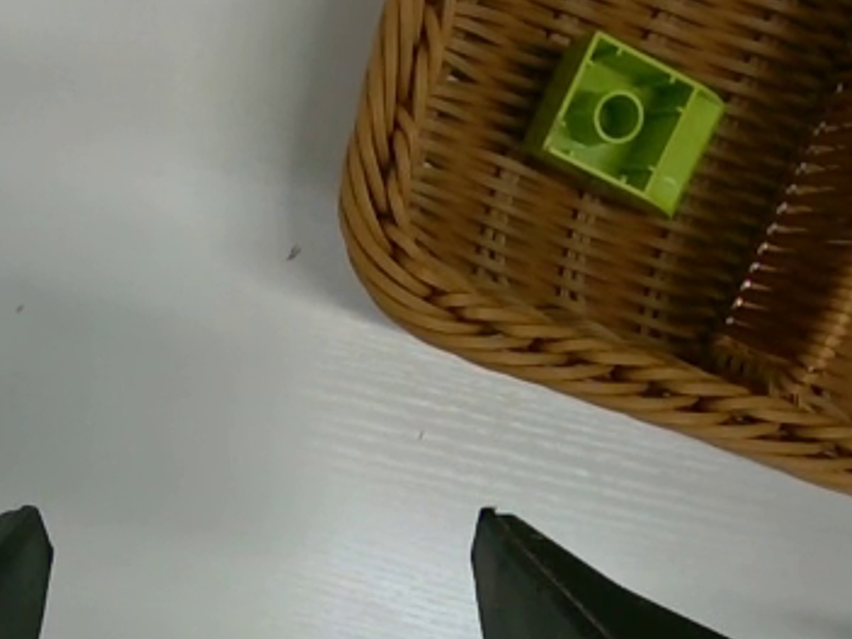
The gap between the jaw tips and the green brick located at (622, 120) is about 0.164 meters.
